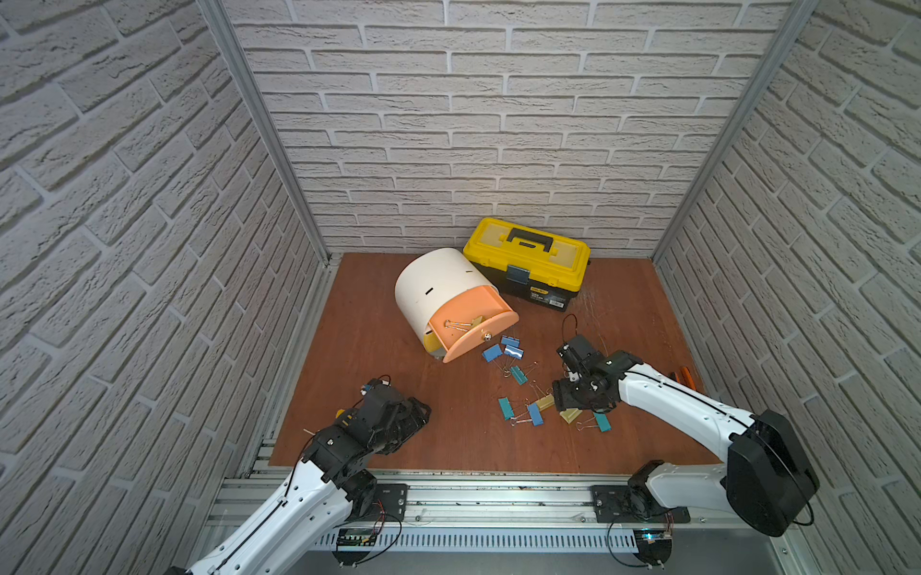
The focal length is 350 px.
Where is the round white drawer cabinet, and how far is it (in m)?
(430, 277), 0.896 m
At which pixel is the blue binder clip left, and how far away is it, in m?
(494, 351), 0.986 m
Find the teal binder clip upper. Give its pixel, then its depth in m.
(518, 374), 0.940 m
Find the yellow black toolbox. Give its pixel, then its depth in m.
(547, 270), 0.978 m
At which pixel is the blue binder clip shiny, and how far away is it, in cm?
(515, 352), 97.9 cm
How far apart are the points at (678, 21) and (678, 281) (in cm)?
72.4
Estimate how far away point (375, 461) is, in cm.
81.4
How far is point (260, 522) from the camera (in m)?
0.47
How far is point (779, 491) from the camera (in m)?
0.42
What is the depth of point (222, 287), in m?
0.76
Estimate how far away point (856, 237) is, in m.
0.61
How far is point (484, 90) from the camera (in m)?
0.84
